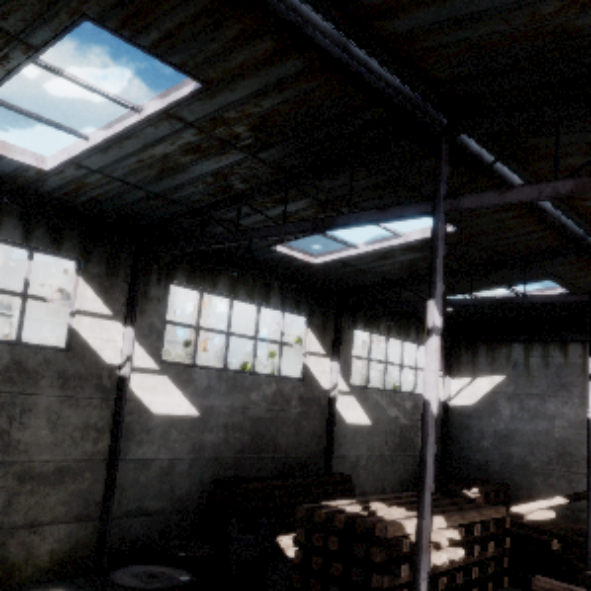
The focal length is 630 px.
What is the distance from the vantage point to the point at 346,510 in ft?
43.2

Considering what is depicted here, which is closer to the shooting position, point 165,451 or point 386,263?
point 165,451

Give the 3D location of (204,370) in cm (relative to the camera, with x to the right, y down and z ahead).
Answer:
(-241, 200, 1653)

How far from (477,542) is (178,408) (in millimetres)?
7810

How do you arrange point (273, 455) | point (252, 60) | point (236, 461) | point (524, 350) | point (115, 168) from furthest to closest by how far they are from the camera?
point (524, 350) > point (273, 455) > point (236, 461) > point (115, 168) > point (252, 60)

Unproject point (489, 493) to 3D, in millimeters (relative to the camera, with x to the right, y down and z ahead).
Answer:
(6854, 7058, 22361)

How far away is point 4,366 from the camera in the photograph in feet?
41.3

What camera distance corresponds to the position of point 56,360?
44.0 ft

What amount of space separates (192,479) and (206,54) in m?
11.1

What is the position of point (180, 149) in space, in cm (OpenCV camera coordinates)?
(-201, -253, 1108)

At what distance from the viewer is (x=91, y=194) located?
1307cm

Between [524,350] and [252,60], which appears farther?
[524,350]

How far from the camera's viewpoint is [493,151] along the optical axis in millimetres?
11066

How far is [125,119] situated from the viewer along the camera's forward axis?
10284mm

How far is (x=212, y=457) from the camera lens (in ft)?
54.4

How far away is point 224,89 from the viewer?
9.26m

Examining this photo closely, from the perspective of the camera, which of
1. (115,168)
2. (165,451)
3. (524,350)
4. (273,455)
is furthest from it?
(524,350)

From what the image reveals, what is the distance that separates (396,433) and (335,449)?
149 inches

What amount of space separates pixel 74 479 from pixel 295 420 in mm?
7372

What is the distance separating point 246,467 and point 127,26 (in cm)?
1261

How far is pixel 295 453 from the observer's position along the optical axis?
19.1 metres

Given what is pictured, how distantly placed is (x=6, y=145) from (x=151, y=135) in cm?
281

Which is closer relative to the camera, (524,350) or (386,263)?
(386,263)
